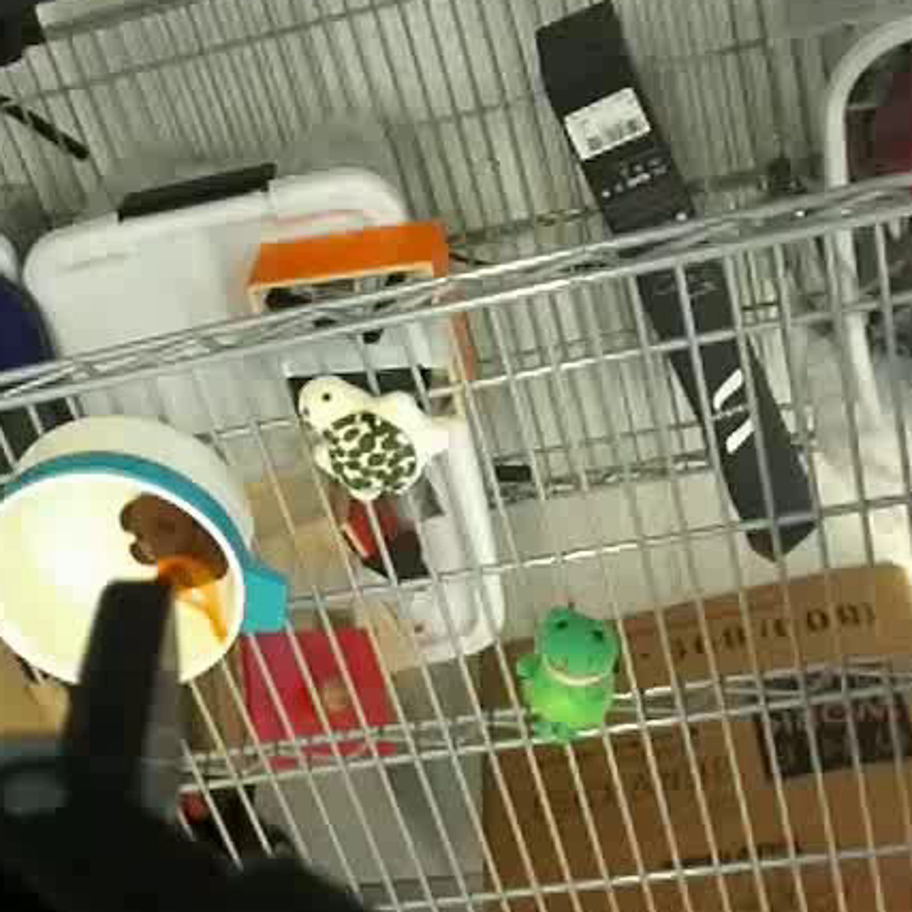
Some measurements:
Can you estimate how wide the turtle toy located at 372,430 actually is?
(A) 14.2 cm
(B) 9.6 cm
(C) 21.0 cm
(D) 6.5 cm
D
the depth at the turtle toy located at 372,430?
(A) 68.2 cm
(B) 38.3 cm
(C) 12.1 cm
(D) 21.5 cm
A
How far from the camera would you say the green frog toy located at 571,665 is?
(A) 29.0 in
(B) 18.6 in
A
